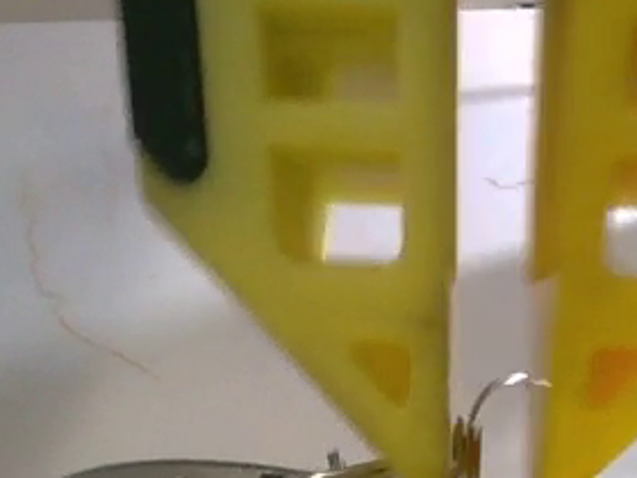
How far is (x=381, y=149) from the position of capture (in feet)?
0.225

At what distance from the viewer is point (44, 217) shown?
0.456 m

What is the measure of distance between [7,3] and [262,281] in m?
0.731

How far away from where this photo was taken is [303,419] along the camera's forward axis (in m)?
0.331

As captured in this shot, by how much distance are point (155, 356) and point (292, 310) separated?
0.999 ft

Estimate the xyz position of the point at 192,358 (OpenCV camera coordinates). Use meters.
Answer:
(-0.049, 0.047, 0.365)

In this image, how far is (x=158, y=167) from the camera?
7.2cm

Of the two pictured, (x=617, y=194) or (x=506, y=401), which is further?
(x=506, y=401)

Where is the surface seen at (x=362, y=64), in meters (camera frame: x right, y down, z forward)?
(0.004, -0.014, 0.074)

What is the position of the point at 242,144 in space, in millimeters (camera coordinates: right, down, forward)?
(-6, -7, 70)

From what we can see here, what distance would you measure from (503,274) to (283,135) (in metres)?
0.315

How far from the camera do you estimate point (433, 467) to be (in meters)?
0.076

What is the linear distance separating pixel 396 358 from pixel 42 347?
13.16 inches

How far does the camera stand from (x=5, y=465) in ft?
1.107

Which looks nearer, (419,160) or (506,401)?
(419,160)

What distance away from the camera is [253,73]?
6.9 centimetres

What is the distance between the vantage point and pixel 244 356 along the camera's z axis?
361 millimetres

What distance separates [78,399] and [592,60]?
0.323 m

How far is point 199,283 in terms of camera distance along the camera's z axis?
0.400 m
